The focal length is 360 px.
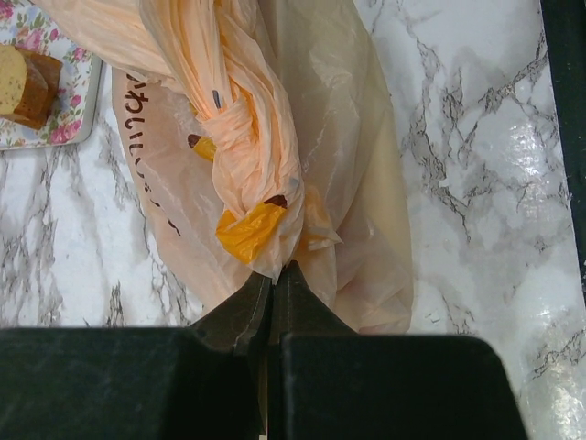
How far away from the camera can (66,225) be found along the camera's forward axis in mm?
392

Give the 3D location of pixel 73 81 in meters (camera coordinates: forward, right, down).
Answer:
(0.414, -0.259, -0.167)

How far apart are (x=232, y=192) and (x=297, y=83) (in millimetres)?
63

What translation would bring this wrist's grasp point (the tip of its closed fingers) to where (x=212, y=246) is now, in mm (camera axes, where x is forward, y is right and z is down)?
(5, -29, -9)

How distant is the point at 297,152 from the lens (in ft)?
0.420

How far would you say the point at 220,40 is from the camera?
129 mm

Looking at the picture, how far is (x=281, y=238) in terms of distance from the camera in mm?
120

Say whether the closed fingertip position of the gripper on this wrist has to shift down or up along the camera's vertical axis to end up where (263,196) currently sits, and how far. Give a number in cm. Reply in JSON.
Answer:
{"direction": "up", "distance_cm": 2.8}

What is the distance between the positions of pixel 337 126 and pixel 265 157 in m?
0.054

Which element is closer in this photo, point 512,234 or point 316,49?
point 316,49

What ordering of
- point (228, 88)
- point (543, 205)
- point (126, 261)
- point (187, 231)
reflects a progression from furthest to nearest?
point (126, 261) > point (543, 205) > point (187, 231) > point (228, 88)

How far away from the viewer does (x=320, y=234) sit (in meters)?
0.141

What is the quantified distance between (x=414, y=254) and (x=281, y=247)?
0.162m

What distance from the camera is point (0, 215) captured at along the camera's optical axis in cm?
43.8

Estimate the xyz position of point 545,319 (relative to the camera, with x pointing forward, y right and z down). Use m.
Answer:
(0.221, 0.156, 0.059)

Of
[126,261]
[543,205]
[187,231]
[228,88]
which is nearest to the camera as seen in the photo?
[228,88]

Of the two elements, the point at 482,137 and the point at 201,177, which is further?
the point at 482,137

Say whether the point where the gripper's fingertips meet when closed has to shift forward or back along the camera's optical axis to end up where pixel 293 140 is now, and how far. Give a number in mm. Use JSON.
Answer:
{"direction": "back", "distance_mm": 21}

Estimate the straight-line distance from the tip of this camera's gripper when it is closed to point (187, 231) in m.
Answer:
0.045

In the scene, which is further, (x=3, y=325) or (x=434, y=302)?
(x=3, y=325)

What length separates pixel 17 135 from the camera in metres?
0.442

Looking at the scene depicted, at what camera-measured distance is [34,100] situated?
0.378 metres

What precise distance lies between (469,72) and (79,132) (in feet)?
1.257

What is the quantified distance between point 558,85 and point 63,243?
1.543 ft

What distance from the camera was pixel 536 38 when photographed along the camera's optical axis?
24.5cm

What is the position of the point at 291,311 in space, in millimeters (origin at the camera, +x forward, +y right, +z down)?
(89, -1, 22)

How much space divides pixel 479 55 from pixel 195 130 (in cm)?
21.7
